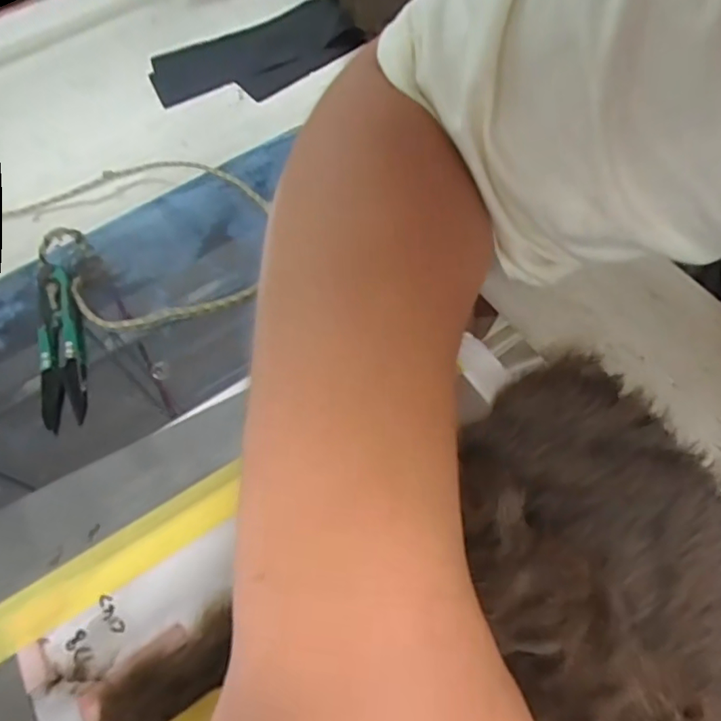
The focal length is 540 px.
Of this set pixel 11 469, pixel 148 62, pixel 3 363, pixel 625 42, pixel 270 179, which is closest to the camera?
pixel 625 42

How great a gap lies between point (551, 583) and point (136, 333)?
0.812ft

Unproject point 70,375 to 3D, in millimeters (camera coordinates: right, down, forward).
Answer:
(-161, 8, 298)

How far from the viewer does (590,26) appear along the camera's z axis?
17.3 centimetres

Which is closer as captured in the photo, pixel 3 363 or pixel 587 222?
pixel 587 222

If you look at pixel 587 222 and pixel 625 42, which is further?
pixel 587 222

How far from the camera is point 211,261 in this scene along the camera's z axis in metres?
0.33

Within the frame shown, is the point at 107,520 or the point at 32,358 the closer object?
the point at 107,520

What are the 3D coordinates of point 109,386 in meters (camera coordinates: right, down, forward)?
(-0.138, 0.014, 0.296)

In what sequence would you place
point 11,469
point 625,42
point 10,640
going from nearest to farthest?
1. point 625,42
2. point 10,640
3. point 11,469

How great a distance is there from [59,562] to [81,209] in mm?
253

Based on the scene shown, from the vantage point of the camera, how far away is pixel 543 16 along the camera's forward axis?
0.18m

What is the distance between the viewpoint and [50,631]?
238 millimetres

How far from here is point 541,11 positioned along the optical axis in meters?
0.18

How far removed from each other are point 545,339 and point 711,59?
0.17 m

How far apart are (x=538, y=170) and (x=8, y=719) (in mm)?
313

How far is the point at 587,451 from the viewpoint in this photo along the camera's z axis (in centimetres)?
24.1

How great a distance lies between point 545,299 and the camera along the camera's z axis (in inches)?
12.33

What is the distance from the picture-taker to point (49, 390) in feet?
0.96

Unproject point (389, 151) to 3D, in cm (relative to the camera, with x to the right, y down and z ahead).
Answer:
(1.2, -8.9, 22.8)

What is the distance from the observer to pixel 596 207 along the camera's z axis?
0.21m

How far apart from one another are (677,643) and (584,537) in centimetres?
4.8

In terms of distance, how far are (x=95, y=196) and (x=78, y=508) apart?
238mm
